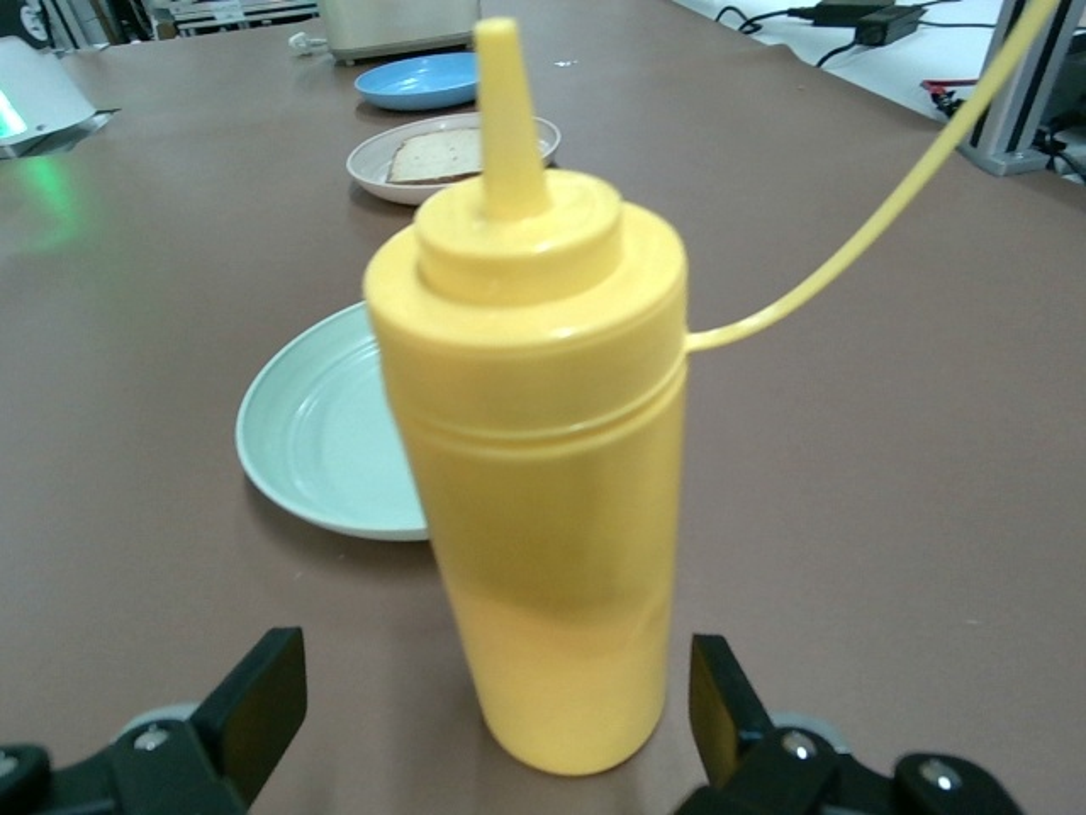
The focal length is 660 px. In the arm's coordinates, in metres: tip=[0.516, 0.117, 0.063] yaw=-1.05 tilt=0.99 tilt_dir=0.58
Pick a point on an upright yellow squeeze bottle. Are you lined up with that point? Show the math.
Upright yellow squeeze bottle: pixel (535, 460)
Where the gripper would land if lowered straight down: (504, 649)
Error right in the image: about 0.015 m
Error up in the image: about -0.005 m, ignoring height (the point only appears above the landing spot because of the viewpoint)
Image right, in the arm's axes = (cos(yaw), sin(yaw)) = (cos(-1.05), sin(-1.05)) = (0.498, -0.867)
Image up, in the arm's axes = (-sin(yaw), cos(yaw)) = (0.867, 0.498)
Move = error right * image right + error up * image up = 0.015 * (0.498, -0.867) + (-0.005) * (0.867, 0.498) = (0.003, -0.015) m
Goal = tip + move = (0.516, 0.117) + (0.003, -0.015) = (0.519, 0.102) m
Distance to move = sqrt(0.003^2 + (-0.015)^2) = 0.015 m
Lined up (within 0.02 m)? 0.015 < 0.02, so yes
